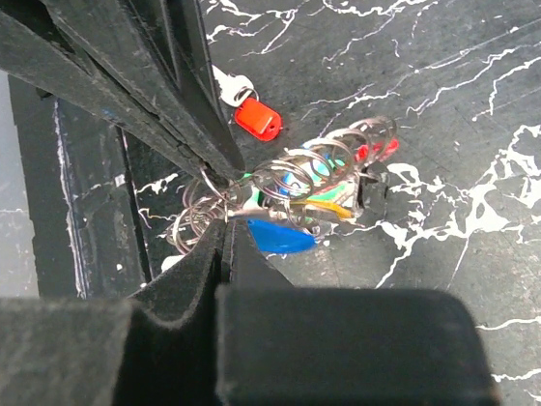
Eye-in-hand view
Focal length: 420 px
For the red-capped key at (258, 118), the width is 2 cm.
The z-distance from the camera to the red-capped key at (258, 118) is 31 cm.
